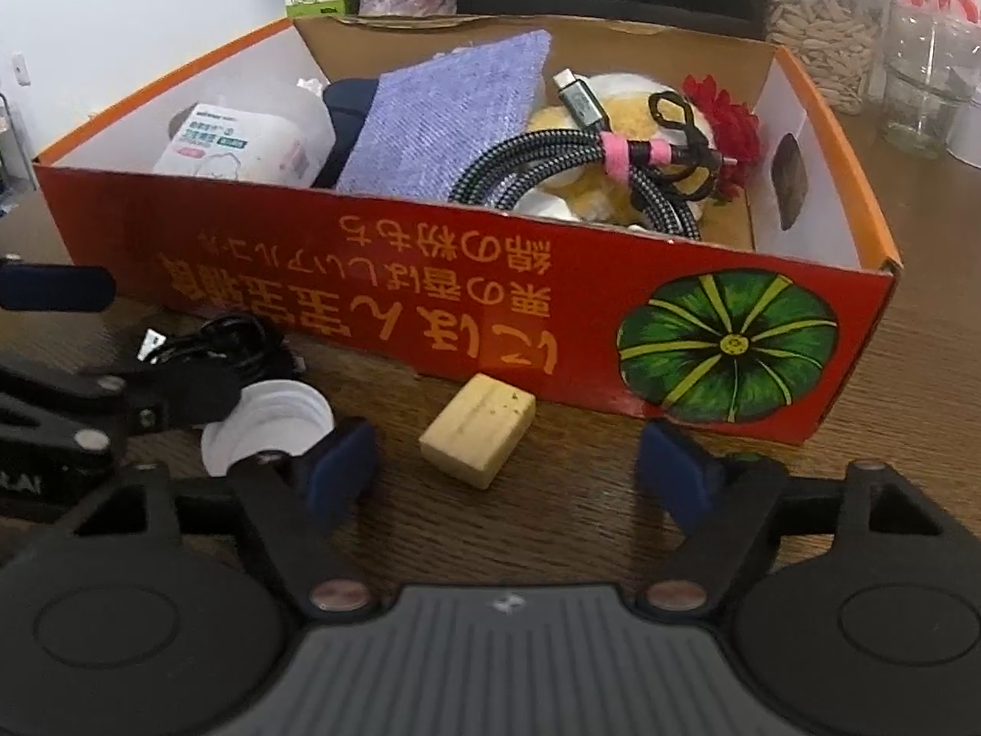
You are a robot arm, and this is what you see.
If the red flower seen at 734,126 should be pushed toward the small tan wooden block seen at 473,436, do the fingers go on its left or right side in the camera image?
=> right
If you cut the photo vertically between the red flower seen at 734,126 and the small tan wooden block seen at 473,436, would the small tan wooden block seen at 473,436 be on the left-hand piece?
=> yes
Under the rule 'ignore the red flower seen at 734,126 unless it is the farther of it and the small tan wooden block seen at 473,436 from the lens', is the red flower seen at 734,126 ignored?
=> no
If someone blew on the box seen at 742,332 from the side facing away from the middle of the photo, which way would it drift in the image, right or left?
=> left
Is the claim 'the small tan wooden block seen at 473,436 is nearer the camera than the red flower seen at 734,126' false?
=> no
